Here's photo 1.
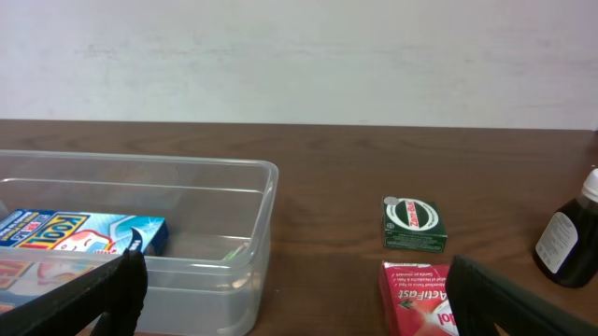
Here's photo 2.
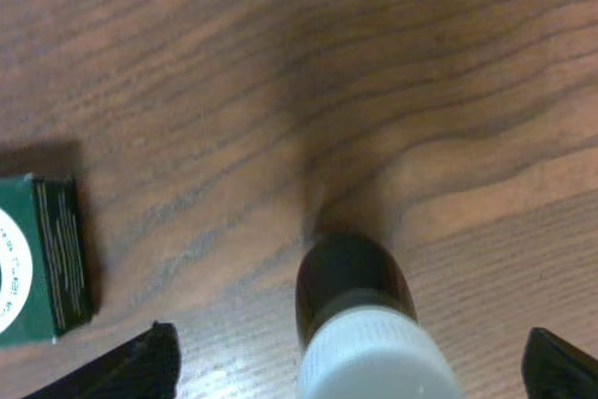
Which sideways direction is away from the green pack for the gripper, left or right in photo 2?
right
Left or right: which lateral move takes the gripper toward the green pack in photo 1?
right
